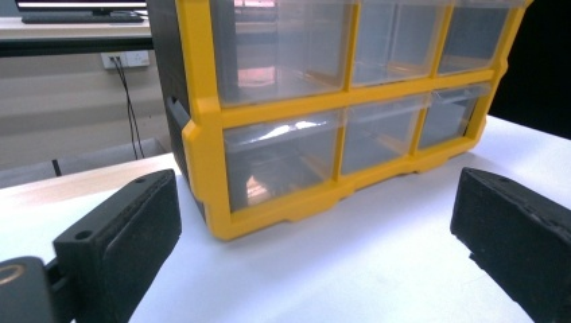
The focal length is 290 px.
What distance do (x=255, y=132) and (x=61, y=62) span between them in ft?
4.065

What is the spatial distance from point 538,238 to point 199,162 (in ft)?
0.605

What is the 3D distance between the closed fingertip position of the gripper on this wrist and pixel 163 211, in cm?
5.4

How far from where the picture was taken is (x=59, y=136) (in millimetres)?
1196

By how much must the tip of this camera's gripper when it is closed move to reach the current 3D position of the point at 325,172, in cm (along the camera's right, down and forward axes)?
(3.1, 0.6, 18.3)

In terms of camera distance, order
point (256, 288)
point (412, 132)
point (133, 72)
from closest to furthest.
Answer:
point (256, 288) → point (412, 132) → point (133, 72)

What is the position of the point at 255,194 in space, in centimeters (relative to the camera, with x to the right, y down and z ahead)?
(-2.6, 3.0, 26.1)

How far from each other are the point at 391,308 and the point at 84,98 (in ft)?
4.472

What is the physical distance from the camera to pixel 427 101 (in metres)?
0.317

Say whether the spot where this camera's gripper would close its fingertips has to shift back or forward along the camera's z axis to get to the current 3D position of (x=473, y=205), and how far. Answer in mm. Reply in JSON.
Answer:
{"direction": "back", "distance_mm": 28}

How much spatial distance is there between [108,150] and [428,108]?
155.7cm

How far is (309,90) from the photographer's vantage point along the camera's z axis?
0.240 m

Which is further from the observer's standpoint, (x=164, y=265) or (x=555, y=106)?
(x=555, y=106)

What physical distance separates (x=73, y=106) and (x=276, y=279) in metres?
1.308

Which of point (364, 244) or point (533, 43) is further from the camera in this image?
point (533, 43)

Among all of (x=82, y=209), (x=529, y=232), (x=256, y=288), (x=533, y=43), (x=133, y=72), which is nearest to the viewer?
(x=529, y=232)

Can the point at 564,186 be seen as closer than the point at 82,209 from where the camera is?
No

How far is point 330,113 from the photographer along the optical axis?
0.836 feet

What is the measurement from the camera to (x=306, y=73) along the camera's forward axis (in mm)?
231

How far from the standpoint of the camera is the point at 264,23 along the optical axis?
19.4 centimetres

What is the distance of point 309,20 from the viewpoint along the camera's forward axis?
0.211m

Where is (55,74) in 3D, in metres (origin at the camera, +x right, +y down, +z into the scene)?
(-0.867, -0.328, 1.097)

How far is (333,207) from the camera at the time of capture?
304 mm

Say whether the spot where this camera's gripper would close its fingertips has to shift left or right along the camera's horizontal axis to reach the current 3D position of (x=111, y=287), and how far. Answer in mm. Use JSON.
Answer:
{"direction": "left", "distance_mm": 47}

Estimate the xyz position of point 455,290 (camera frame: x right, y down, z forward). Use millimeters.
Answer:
(132, 100, 223)

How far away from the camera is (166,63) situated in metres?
0.247

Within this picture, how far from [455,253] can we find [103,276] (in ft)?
0.910
